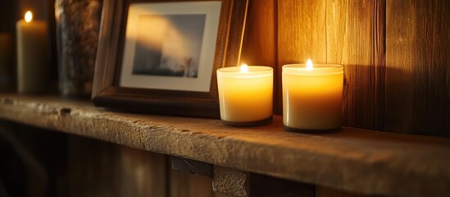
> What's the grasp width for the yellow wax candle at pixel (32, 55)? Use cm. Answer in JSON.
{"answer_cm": 6}
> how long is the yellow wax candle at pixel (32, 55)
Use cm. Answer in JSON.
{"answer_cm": 16}
